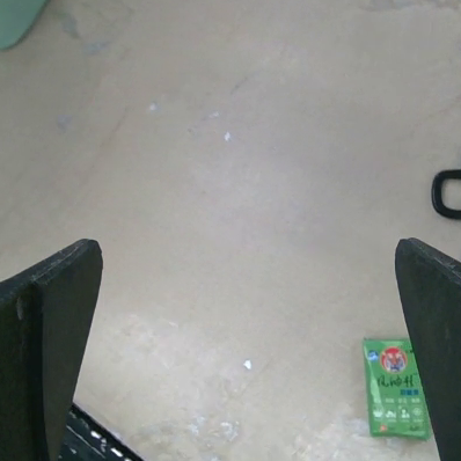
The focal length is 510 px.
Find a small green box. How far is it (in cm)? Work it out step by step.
Location: (395, 400)
Endpoints: (393, 340), (400, 436)
Size in the image = √((400 − 393)² + (436 − 340)²) = 96 px
Real size ≈ 5.4 cm
Depth = focal length × real size / size in the image = 510 × 5.4 / 96 = 28.7 cm
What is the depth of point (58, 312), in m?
0.117
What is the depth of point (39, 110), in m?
0.441
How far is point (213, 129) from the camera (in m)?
0.388
